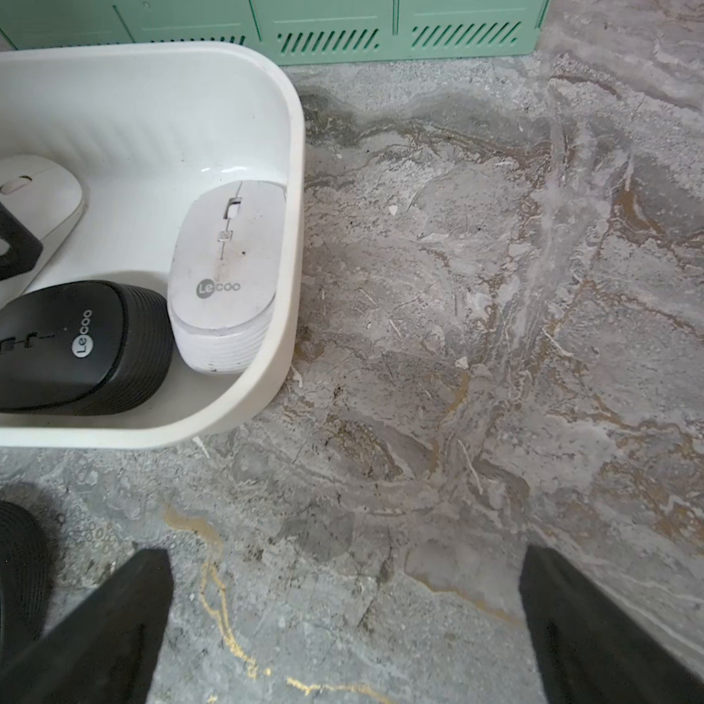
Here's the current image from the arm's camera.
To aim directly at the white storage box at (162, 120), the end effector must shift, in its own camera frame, up.
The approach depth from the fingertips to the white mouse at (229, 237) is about 5.3 in.
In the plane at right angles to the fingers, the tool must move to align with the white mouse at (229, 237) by 2.3 in left and 1.4 in up.
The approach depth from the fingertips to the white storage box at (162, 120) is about 7.3 in.
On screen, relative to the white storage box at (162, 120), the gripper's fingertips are lower.
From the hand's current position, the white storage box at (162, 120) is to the left.
